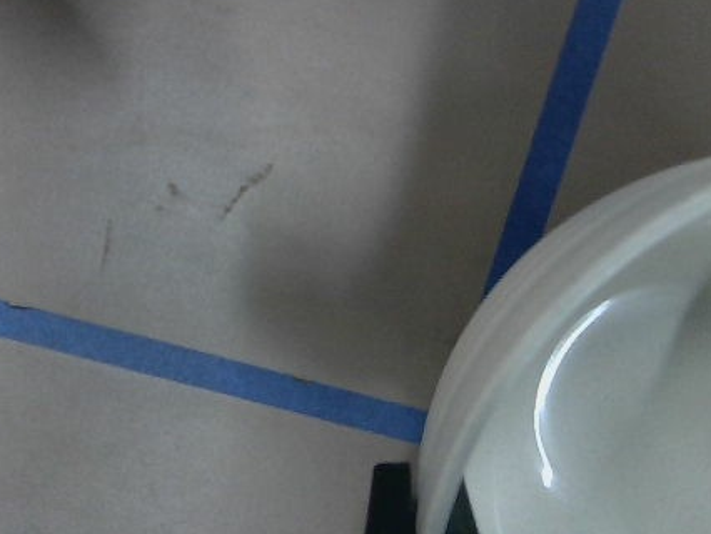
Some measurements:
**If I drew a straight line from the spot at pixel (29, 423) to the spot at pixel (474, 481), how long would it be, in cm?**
11.7 cm

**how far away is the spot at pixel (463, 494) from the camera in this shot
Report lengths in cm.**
14.6 cm

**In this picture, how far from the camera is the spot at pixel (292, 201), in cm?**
19.2 cm

